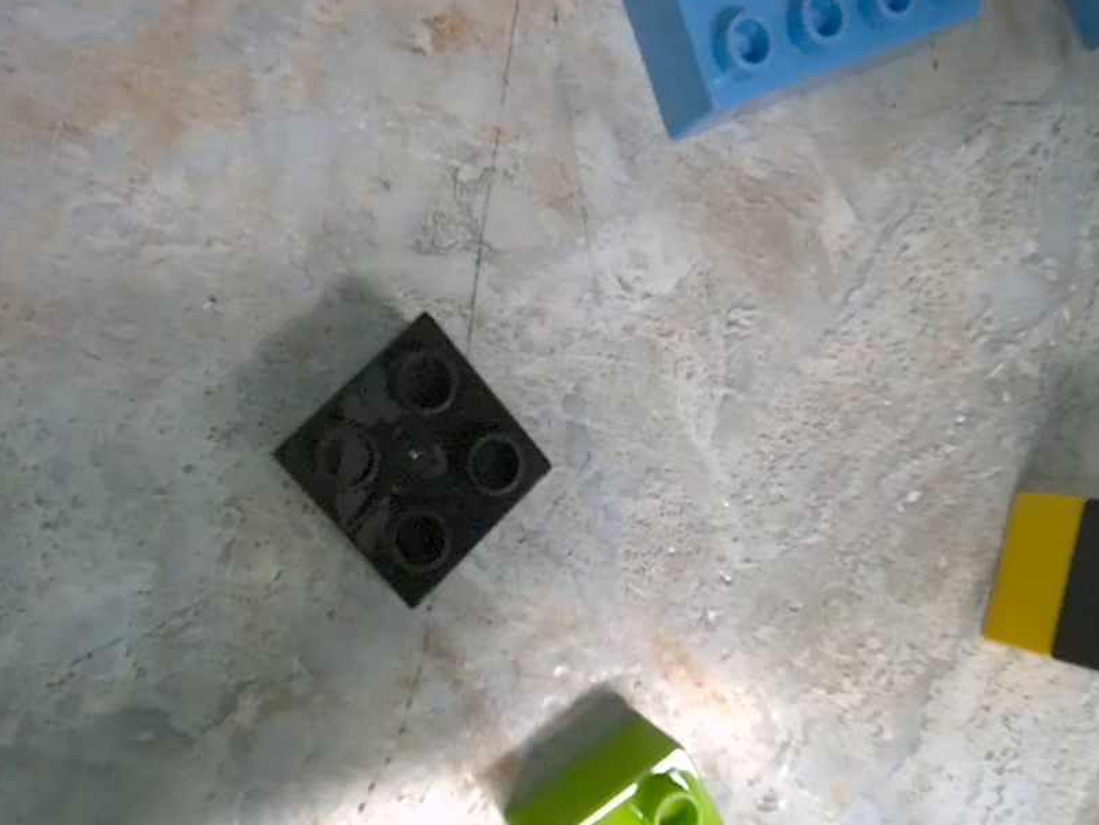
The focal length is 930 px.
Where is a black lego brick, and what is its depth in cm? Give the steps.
Location: (411, 455)
Edge pixels: (348, 382), (486, 534)
Apparent size = sqrt((486 - 348)^2 + (534 - 382)^2) = 205 px
Physical size ≈ 3.1 cm
Distance = focal length * physical size / apparent size = 930 * 3.1 / 205 = 14.1 cm
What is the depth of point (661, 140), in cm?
17.9
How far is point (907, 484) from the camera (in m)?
0.198
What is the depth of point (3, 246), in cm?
14.4
